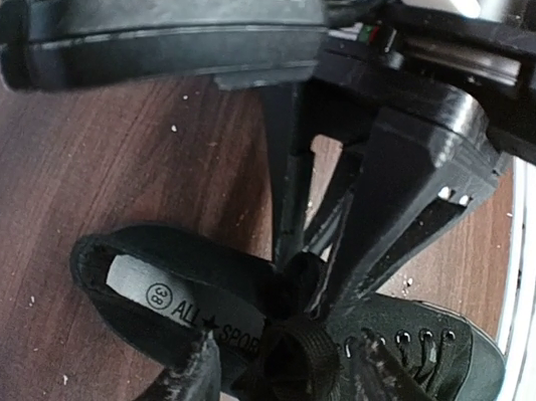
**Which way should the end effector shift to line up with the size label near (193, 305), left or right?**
left

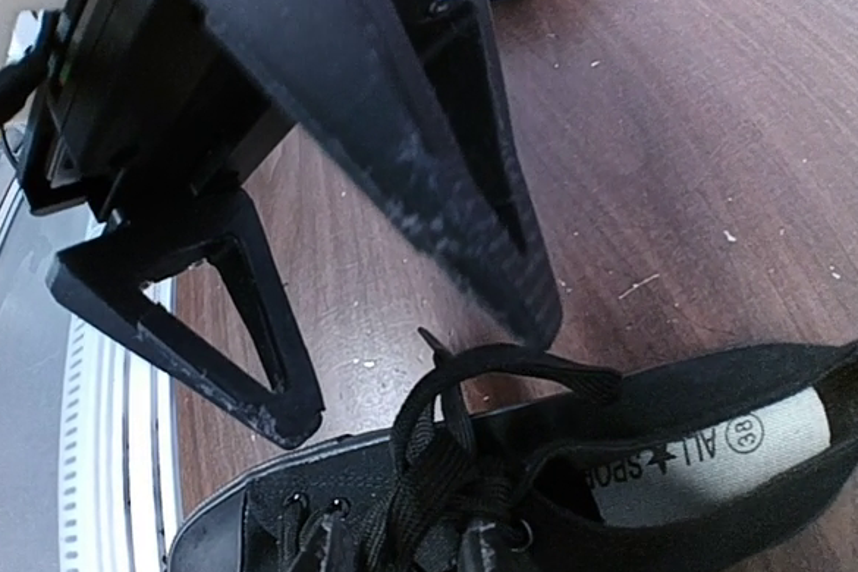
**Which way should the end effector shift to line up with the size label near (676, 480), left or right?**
right

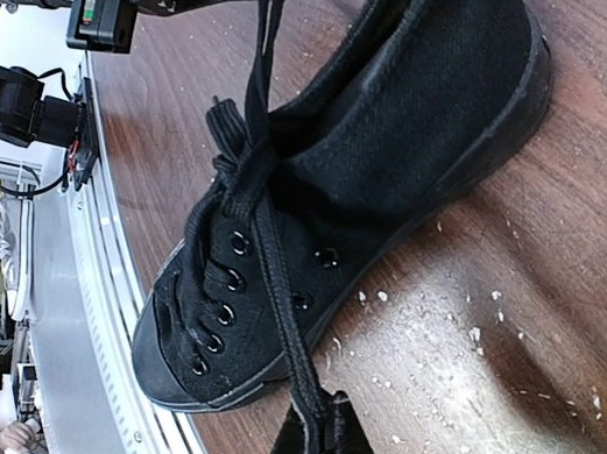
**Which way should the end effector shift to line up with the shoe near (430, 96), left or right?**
right

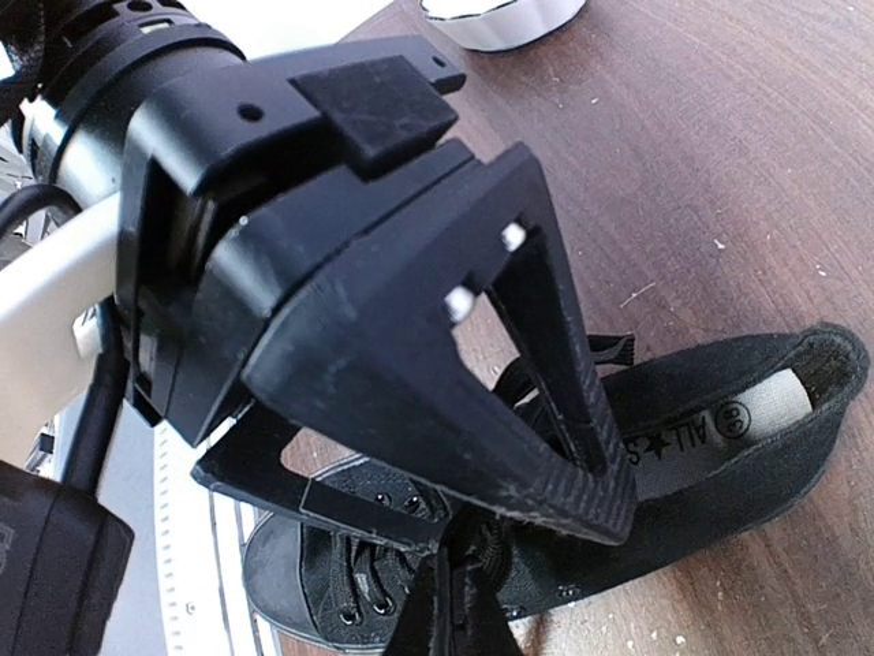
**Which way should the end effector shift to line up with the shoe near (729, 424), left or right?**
right

